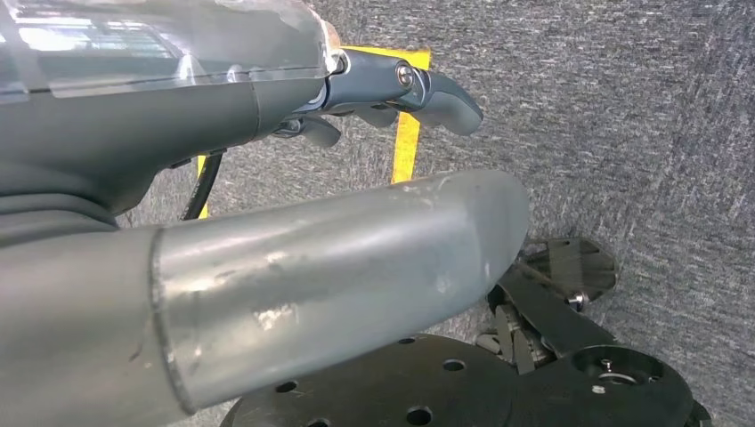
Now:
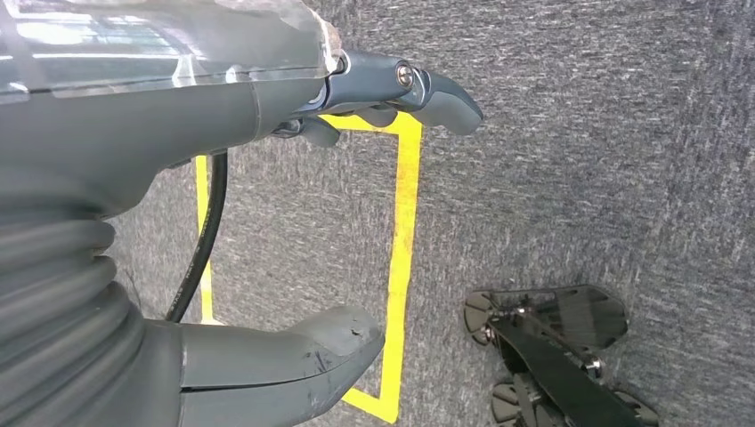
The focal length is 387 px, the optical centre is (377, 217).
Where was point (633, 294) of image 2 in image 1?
[625, 248]
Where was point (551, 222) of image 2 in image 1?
[550, 173]
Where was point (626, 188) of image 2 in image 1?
[630, 139]
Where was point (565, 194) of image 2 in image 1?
[567, 144]
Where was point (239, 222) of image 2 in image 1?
[237, 164]
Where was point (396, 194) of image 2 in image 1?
[396, 139]
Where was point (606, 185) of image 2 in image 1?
[610, 136]
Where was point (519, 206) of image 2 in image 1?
[519, 155]
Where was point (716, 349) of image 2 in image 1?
[701, 306]
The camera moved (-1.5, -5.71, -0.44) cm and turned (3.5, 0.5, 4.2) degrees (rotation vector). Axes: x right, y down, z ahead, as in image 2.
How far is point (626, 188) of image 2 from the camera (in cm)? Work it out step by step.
Same point in image 1: (630, 139)
Lens distortion: small
With the camera's turn undone = (630, 139) rotated by (-3.5, -0.5, -4.2) degrees = (617, 146)
Disparity in y = 146 - 188 = -42 px
Pixels from centre = 146 - 217 = -71 px
Depth = (focal length · move down - pixels from centre · move ahead) / disparity = (387 · (-5.71) - (-71) · (-0.44)) / (-42) = (-2209.77 - 31.24) / (-42) = -2241.01 / (-42) = 53.4 cm
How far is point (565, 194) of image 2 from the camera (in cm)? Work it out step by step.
Same point in image 1: (567, 144)
Lens distortion: small
With the camera's turn undone = (567, 144) rotated by (-3.5, -0.5, -4.2) degrees = (556, 155)
Disparity in y = 155 - 194 = -39 px
Pixels from centre = 155 - 217 = -62 px
Depth = (focal length · move down - pixels from centre · move ahead) / disparity = (387 · (-5.71) - (-62) · (-0.44)) / (-39) = (-2209.77 - 27.28) / (-39) = -2237.05 / (-39) = 57.4 cm
